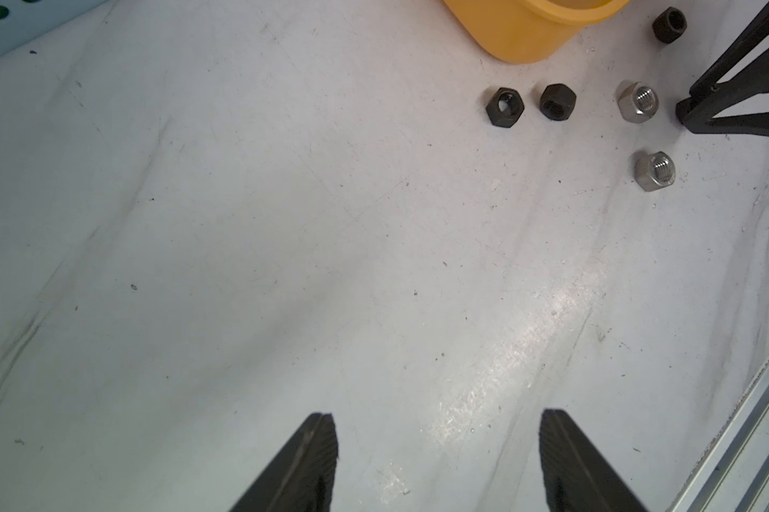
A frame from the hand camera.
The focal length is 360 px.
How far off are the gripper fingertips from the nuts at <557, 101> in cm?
approx. 20.1 cm
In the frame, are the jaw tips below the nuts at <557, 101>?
yes
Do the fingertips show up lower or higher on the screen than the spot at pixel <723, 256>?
lower
